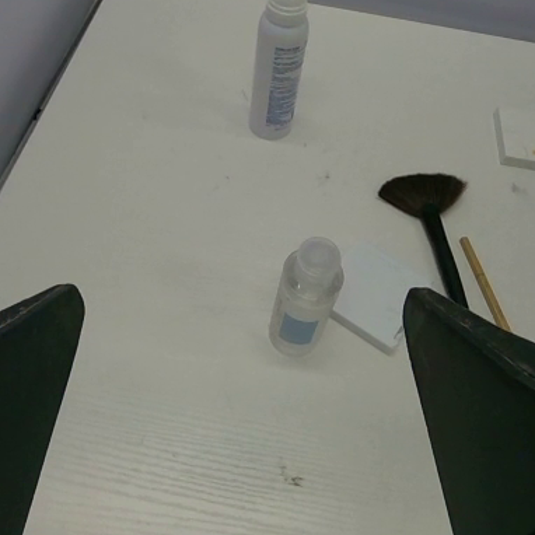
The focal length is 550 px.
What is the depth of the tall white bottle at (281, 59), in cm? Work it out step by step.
Actual span ≈ 4.1 cm
Endpoints: (256, 56), (303, 63)
Apparent span = sqrt((303 - 256)^2 + (63 - 56)^2) = 48 px
Distance = focal length * actual span / apparent span = 550 * 4.1 / 48 = 47.0 cm
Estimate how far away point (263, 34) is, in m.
0.454
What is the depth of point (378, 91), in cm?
60.0
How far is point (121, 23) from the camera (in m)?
0.626
